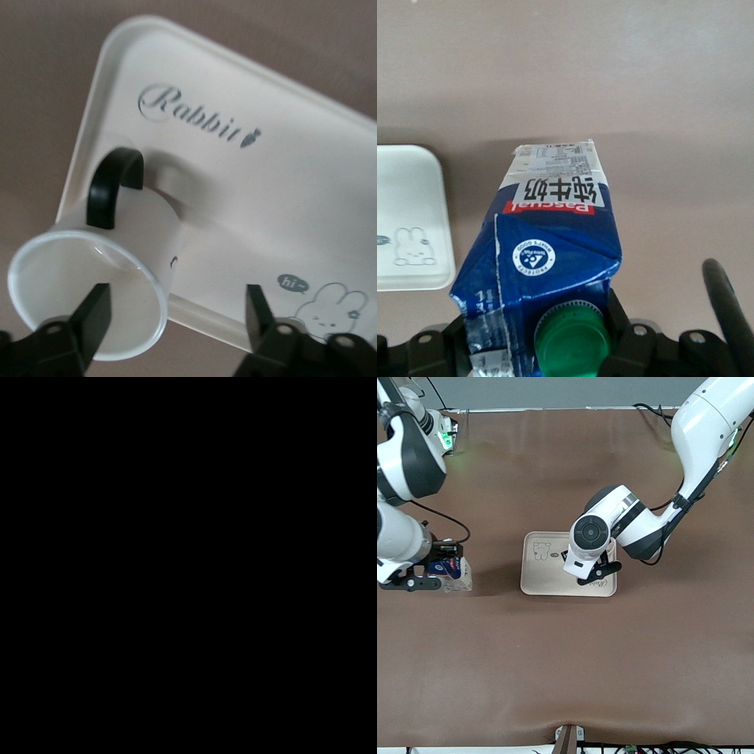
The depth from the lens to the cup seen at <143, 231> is 7.2 inches.
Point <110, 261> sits 10.4 inches from the camera.
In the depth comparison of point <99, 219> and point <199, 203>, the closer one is point <99, 219>.
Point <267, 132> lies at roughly 8.2 inches from the camera.
